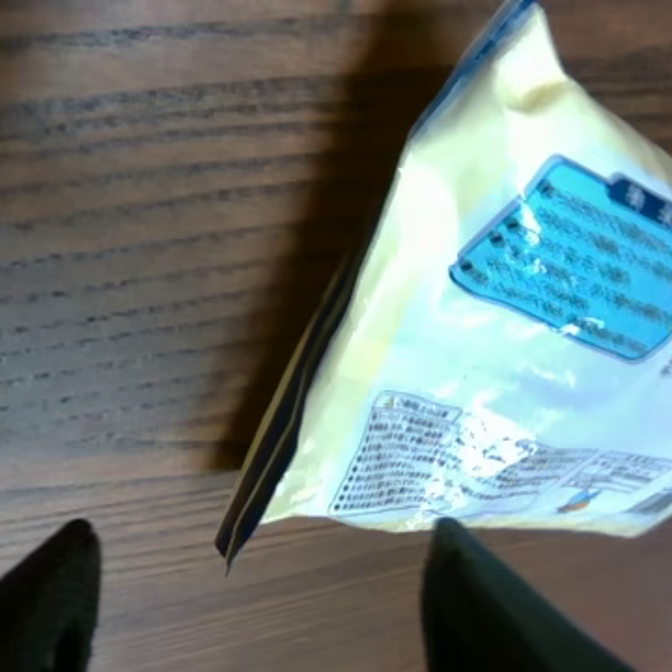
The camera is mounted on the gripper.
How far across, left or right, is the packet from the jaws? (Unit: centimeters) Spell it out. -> right by seven centimetres
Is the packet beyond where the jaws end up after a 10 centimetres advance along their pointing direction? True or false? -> false
